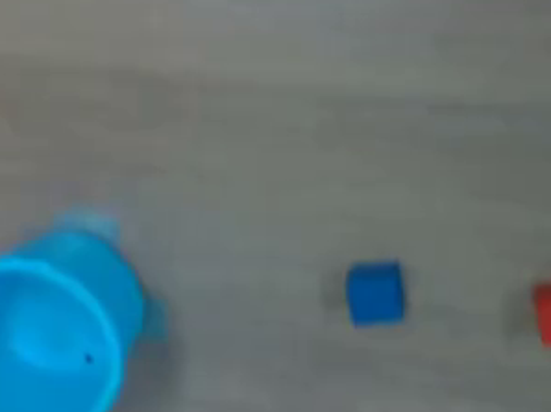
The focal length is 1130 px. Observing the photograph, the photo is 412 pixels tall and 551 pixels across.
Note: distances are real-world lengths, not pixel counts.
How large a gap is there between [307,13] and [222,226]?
0.12m

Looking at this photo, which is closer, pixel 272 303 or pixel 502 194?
pixel 502 194

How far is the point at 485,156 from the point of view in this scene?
0.57m

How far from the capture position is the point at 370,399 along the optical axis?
61.5cm

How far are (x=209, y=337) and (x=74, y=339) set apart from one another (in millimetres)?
74

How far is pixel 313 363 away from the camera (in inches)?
24.18

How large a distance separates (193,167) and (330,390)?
0.14 m

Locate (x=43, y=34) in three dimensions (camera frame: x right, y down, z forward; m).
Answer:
(-0.115, -0.085, 0.585)

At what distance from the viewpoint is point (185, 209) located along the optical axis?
0.60 m

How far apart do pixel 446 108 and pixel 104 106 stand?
17.4cm

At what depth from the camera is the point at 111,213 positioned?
607 millimetres

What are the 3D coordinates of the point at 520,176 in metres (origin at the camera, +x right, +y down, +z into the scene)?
(0.124, -0.015, 0.567)

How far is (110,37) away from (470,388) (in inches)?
10.35

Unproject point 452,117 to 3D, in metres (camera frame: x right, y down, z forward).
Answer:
(0.088, -0.045, 0.564)

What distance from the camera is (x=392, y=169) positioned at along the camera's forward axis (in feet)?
1.89

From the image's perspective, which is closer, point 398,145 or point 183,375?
point 398,145

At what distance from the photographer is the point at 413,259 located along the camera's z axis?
0.59m

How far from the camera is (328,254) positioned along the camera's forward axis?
595 millimetres

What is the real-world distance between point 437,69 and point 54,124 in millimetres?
198

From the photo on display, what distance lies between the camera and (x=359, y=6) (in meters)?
0.56
